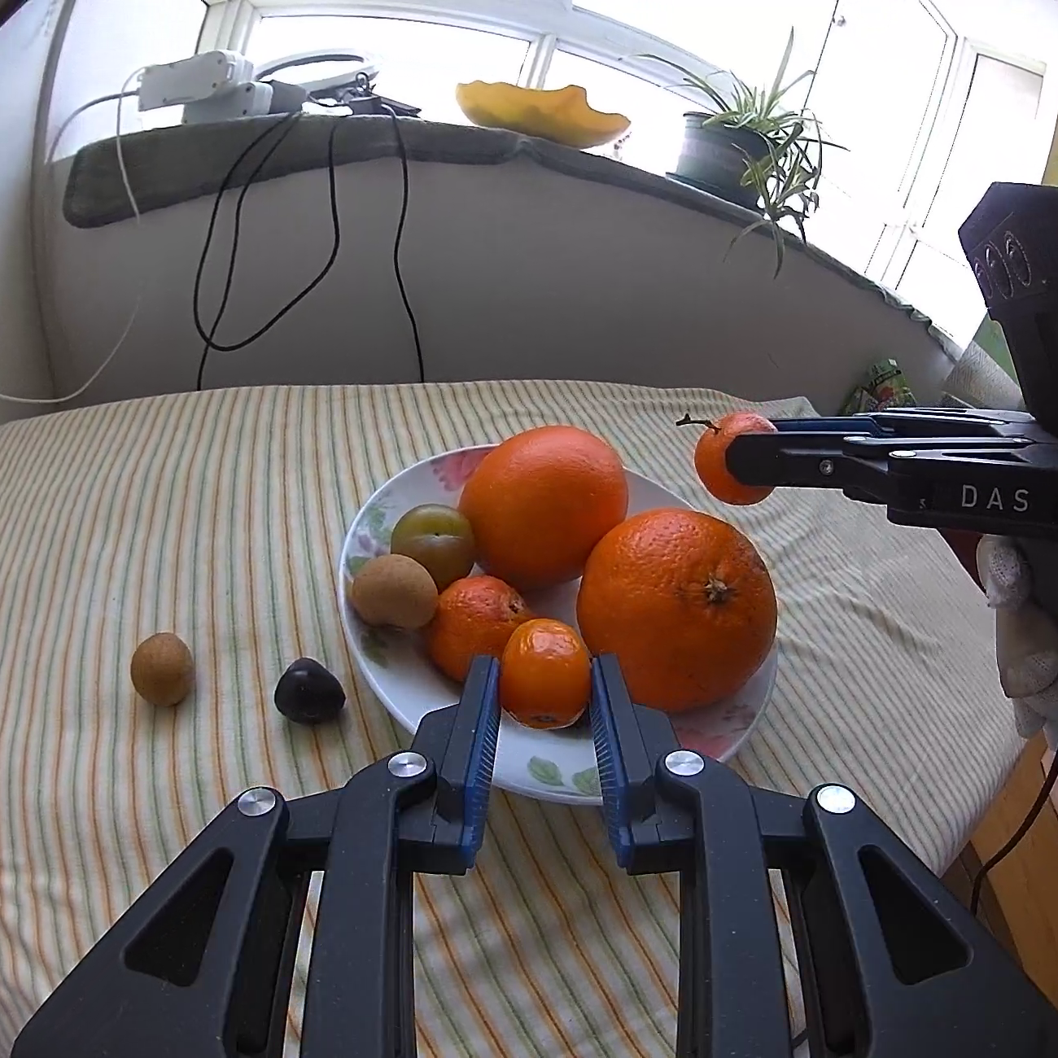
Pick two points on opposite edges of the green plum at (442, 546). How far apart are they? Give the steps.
True span ~ 3.2 cm
Opposite edges: (404, 514), (471, 570)
Apparent span = sqrt((471 - 404)**2 + (570 - 514)**2) = 87 px
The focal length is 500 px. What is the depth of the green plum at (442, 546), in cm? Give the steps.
Distance from the camera = focal length * true span / apparent span = 500 * 3.2 / 87 = 18.4 cm
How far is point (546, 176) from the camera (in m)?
0.377
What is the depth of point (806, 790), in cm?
17.5
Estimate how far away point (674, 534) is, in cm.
16.3
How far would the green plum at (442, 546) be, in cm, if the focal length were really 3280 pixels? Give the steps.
Distance from the camera = focal length * true span / apparent span = 3280 * 3.2 / 87 = 120.6 cm
